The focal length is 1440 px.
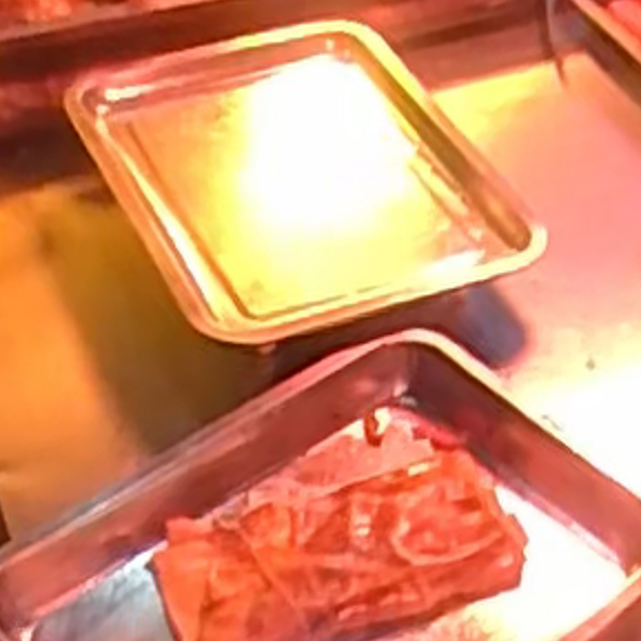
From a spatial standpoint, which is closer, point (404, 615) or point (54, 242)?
point (404, 615)

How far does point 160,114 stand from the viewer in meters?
1.135

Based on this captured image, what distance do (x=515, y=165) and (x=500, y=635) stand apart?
23.86 inches

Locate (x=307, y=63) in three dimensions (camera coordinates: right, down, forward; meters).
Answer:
(-0.011, -0.224, 1.277)

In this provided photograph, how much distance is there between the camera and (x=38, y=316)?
1.041 meters

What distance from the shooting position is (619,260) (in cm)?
119.1

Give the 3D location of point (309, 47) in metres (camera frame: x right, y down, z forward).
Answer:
(-0.009, -0.236, 1.270)

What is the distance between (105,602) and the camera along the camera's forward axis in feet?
2.722

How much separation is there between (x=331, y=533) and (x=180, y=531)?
0.294 ft

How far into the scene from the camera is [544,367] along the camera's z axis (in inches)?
39.57

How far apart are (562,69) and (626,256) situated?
0.306m

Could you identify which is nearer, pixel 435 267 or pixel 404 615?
pixel 404 615

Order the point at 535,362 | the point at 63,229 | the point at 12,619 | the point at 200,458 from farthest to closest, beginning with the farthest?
the point at 63,229
the point at 535,362
the point at 200,458
the point at 12,619

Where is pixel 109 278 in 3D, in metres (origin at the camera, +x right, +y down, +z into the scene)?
(-0.155, -0.030, 1.080)

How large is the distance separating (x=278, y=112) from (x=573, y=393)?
426mm

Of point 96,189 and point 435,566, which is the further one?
point 96,189

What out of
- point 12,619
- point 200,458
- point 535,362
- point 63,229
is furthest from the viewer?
point 63,229

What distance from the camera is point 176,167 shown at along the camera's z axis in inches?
45.60

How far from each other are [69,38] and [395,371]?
1.495ft

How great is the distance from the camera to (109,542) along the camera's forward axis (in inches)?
34.25

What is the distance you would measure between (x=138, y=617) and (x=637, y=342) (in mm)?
429

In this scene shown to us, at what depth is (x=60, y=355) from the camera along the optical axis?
1.032m

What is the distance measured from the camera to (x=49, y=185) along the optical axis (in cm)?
117.8
